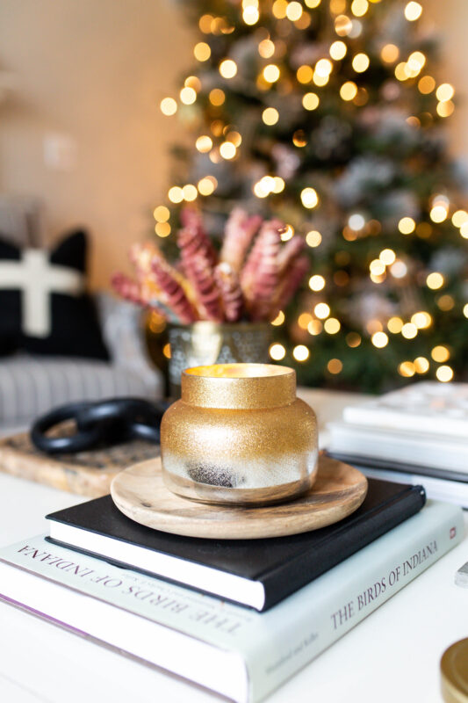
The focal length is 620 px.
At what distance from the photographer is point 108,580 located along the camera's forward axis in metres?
0.37

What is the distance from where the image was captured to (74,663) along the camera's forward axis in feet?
1.07

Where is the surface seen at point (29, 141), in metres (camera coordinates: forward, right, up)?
(2.29, -0.76, 0.78)

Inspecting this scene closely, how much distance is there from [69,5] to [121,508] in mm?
2487

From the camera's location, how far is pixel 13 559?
0.40 metres

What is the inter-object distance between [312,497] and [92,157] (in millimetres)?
2385

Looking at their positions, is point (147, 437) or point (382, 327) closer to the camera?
point (147, 437)

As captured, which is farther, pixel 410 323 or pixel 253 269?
pixel 410 323

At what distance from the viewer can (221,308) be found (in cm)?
78

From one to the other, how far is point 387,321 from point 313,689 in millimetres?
1952

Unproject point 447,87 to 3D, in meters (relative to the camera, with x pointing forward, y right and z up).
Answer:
(2.27, 0.78, 0.97)

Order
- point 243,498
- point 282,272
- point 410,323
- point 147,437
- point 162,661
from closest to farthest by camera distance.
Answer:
1. point 162,661
2. point 243,498
3. point 147,437
4. point 282,272
5. point 410,323

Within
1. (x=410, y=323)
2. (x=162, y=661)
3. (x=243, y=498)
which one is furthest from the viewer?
(x=410, y=323)

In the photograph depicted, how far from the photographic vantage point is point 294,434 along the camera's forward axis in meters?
0.39

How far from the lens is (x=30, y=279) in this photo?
1.75 metres

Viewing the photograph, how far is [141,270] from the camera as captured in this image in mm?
845

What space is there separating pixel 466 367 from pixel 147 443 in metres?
1.77

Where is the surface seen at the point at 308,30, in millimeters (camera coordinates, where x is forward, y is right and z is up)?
(2289, 276, 1187)

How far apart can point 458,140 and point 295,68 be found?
2.64 ft

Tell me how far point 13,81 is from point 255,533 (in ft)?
7.34

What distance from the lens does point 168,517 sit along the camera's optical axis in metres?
0.37

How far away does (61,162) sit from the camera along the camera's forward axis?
2408 millimetres
